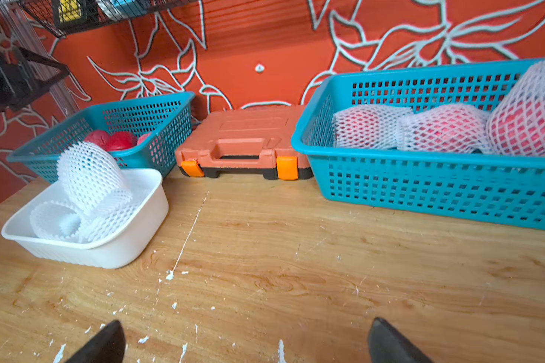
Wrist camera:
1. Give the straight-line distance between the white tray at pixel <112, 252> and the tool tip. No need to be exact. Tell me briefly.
About 0.31 m from the white tray at pixel <112, 252>.
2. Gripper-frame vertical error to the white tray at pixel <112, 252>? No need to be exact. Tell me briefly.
Move 0.14 m down.
